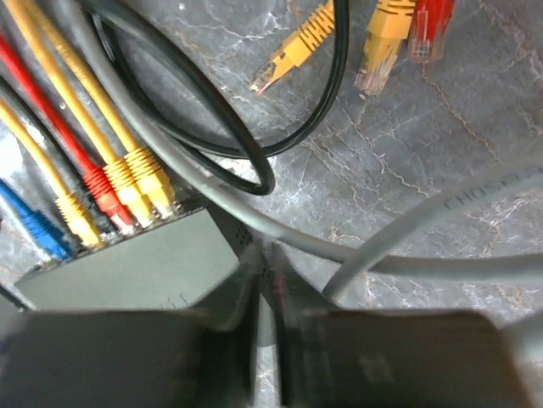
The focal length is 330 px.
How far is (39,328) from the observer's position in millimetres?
33

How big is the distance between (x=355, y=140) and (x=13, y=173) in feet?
0.669

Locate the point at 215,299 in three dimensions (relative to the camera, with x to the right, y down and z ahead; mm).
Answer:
(-14, 24, 85)

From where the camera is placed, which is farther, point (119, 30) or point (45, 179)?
point (45, 179)

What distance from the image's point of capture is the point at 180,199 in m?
0.190

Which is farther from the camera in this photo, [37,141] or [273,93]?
[37,141]

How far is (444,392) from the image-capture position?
0.029m

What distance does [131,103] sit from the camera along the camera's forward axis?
0.498 feet

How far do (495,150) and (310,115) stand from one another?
8.5 cm

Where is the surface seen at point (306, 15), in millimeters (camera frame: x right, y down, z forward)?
(15, -77, 135)

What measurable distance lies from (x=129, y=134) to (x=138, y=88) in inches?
0.92

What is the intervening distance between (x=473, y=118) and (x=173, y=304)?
7.31 inches

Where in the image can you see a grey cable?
(407, 263)

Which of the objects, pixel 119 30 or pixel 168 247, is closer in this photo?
pixel 119 30

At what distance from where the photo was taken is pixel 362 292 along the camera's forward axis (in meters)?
0.204

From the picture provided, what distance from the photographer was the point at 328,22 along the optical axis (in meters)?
0.126

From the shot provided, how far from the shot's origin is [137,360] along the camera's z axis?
31 mm

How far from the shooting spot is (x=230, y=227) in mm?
175
